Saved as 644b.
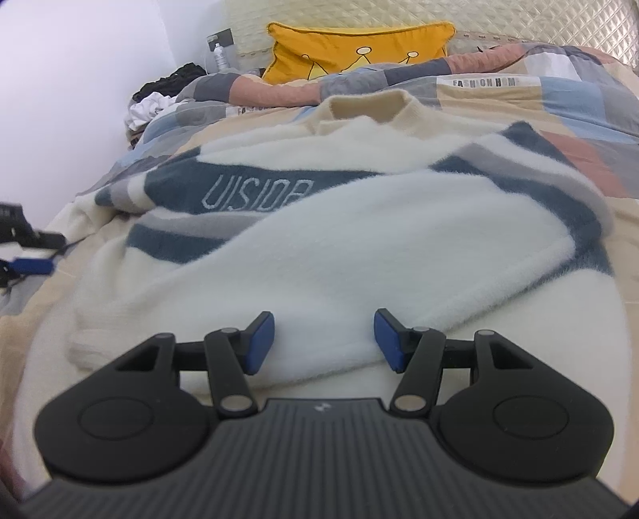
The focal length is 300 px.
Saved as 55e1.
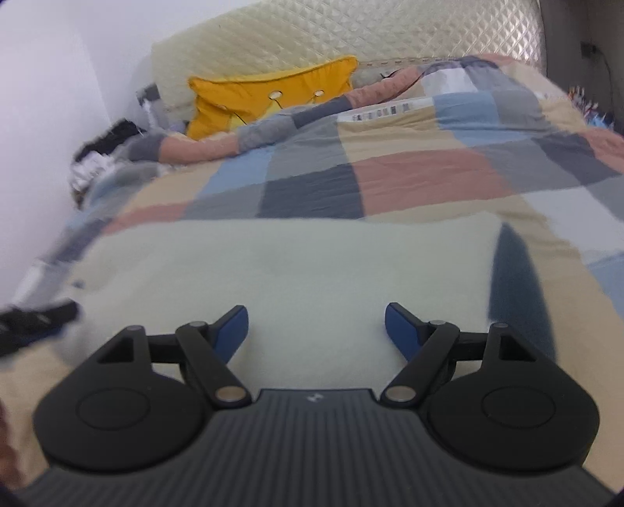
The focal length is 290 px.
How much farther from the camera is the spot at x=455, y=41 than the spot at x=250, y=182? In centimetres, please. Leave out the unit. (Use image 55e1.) 28.5
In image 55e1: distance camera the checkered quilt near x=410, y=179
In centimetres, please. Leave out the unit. 43.8
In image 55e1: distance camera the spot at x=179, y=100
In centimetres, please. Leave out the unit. 110.2
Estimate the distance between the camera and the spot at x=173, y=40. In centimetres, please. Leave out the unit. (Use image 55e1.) 95.1
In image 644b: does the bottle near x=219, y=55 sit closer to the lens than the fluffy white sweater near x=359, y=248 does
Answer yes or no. no
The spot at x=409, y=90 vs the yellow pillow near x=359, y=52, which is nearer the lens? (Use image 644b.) spot at x=409, y=90
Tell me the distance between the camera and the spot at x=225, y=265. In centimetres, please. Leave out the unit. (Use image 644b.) 20.4
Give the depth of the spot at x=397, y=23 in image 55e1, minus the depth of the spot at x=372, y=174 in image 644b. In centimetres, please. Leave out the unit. 55.4
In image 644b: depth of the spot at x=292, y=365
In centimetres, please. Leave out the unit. 14.3
